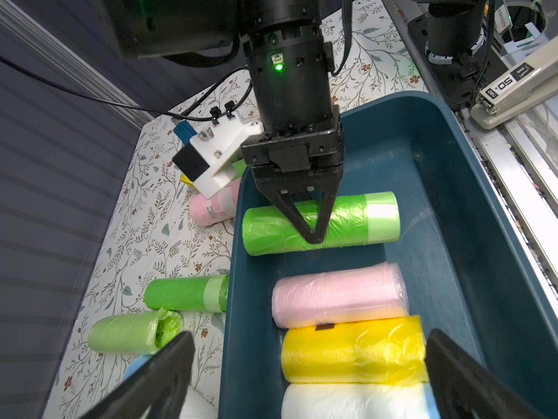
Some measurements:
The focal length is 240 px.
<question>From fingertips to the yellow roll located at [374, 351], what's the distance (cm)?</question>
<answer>12 cm</answer>
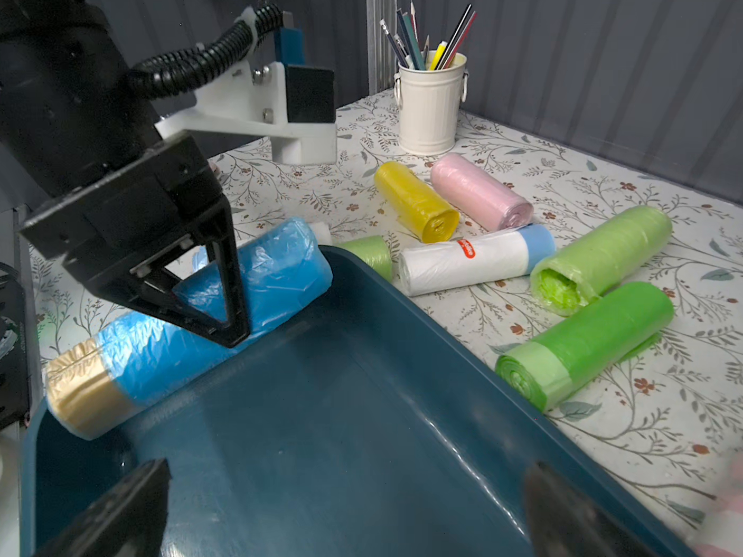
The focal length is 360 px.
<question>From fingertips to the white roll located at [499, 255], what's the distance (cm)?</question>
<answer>29 cm</answer>
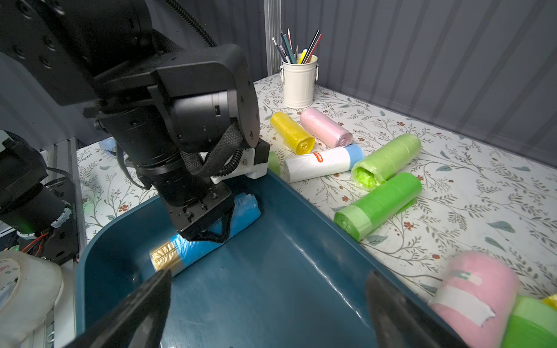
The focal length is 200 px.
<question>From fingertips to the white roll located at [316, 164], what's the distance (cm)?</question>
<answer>28 cm</answer>
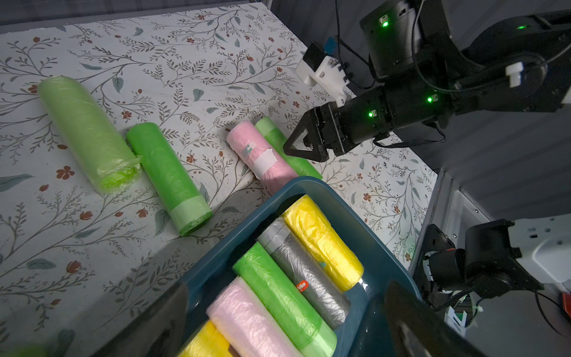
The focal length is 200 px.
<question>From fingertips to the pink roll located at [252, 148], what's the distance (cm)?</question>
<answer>24 cm</answer>
